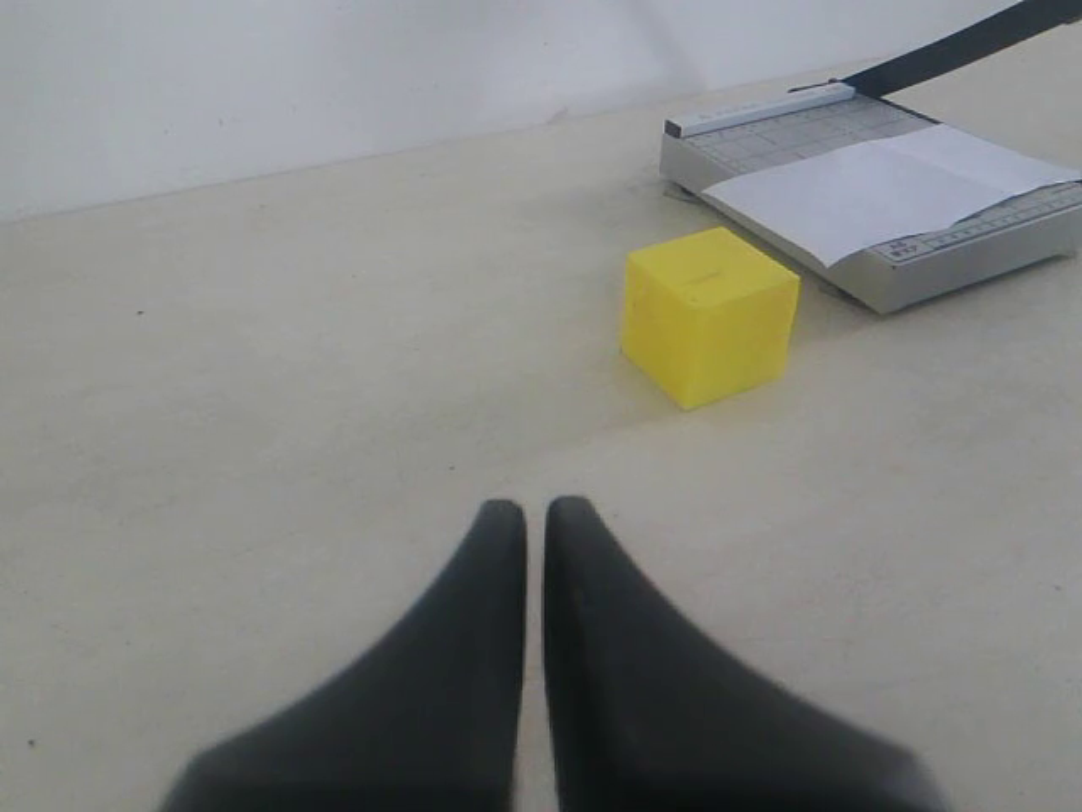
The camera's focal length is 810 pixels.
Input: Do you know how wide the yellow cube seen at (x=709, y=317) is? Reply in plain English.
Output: About 0.093 m.
